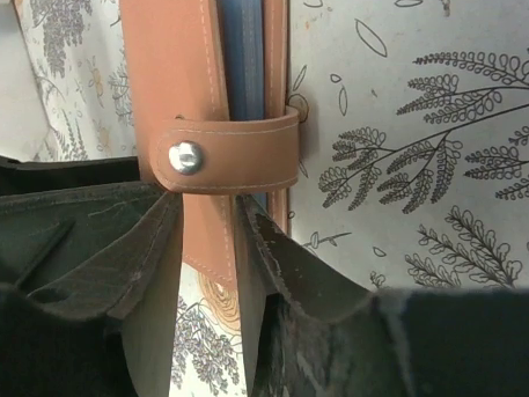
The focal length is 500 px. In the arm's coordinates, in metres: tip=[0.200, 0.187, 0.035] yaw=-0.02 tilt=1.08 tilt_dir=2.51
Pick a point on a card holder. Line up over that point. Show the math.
Card holder: at (244, 151)
Spot straight below the gripper: (291, 182)
Gap right in the picture ≈ 0.008 m, ignoring height (the point only appears left of the landing spot because of the viewpoint)
Gap up in the picture ≈ 0.018 m
Picture right, in the arm's axes = (cos(yaw), sin(yaw)) = (cos(-0.02), sin(-0.02)) = (1.000, -0.020)
Picture up, in the arm's axes = (-sin(yaw), cos(yaw)) = (0.020, 1.000)
Move = gap right × picture right + gap up × picture up = 0.008 × (1.000, -0.020) + 0.018 × (0.020, 1.000) = (0.008, 0.018) m
New position = tip + move = (0.200, 0.187) + (0.008, 0.018) = (0.208, 0.205) m
Distance to move = √(0.008² + 0.018²) = 0.01970 m
Lined up before moving (within 0.02 m)? 0.01970 < 0.02, so yes
